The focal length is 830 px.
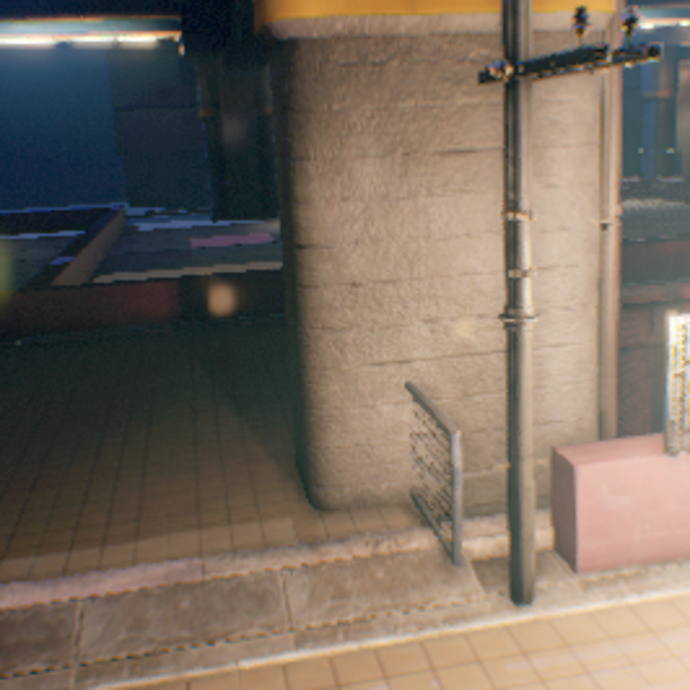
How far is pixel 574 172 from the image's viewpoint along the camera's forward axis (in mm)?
7856

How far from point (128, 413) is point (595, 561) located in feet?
22.4

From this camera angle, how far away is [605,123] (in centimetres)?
827

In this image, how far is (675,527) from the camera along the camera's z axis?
720 cm

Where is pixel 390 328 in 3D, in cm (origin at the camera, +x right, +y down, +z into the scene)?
(44, -18, 787)

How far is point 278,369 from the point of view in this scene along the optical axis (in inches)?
523

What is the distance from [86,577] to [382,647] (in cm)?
261

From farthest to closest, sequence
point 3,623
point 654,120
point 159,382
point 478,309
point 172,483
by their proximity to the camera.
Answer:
point 654,120, point 159,382, point 172,483, point 478,309, point 3,623

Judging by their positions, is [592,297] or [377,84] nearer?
[377,84]

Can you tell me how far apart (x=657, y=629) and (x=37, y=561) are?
17.3 ft

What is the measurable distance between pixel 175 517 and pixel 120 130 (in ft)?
137

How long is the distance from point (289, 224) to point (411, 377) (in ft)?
6.17

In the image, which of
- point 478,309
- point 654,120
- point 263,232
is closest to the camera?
point 478,309

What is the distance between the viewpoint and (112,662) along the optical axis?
6280 millimetres

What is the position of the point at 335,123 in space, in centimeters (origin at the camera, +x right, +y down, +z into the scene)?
(-8, -199, 733)

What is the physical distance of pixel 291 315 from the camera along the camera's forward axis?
841 centimetres

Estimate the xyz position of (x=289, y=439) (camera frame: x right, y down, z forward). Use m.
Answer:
(-0.67, 1.13, 10.21)

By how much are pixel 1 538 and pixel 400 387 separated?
4.08 m

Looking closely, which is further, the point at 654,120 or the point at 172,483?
the point at 654,120

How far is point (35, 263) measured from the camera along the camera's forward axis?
27104 millimetres

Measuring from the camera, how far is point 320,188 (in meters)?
7.47

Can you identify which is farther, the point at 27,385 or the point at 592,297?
the point at 27,385

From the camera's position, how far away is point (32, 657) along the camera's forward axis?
20.8 ft
